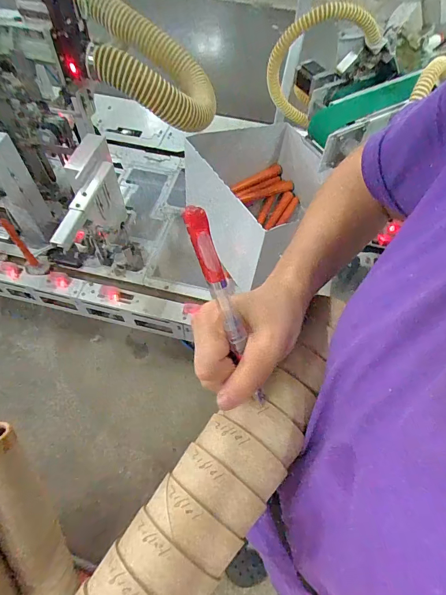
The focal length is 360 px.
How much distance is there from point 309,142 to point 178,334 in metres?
0.669

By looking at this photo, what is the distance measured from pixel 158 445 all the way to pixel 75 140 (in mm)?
1072

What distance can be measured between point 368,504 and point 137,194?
51.45 inches

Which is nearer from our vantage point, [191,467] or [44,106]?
[191,467]

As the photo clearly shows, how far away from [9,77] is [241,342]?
1.348 meters

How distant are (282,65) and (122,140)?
1025 millimetres

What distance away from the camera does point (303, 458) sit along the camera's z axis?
0.268 m

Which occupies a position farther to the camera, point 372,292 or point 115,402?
point 115,402

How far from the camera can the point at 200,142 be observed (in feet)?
2.450

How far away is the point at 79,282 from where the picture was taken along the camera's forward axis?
1.158m

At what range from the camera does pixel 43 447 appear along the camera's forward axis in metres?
1.189

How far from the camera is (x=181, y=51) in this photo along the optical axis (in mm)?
1152

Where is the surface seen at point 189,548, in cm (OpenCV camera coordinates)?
(-2.1, 15.8, 22.6)

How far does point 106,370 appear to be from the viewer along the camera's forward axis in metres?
1.341

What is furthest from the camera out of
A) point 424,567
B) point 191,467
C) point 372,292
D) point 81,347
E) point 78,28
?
point 81,347

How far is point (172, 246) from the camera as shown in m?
1.289

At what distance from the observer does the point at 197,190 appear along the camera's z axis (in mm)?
1100

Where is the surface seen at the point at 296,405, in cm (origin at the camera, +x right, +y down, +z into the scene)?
(5.4, 8.0, 26.7)

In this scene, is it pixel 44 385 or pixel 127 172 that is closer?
pixel 44 385

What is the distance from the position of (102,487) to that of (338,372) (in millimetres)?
1169

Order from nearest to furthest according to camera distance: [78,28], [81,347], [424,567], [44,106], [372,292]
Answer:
[424,567], [372,292], [78,28], [44,106], [81,347]

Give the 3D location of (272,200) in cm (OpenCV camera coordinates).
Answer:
(12.5, -24.4, 89.7)

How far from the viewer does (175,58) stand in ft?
3.854
